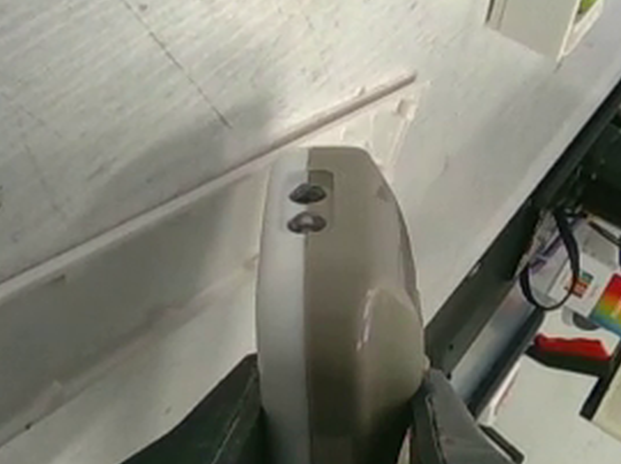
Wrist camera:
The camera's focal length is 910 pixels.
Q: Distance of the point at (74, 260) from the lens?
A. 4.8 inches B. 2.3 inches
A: A
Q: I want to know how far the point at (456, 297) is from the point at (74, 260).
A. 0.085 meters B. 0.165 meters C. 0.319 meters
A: C
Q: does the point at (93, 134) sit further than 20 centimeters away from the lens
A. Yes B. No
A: B
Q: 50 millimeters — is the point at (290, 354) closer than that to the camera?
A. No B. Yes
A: A
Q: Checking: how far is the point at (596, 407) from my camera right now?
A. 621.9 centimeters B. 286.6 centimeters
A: B
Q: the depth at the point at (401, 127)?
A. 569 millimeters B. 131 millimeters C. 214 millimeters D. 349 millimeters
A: C
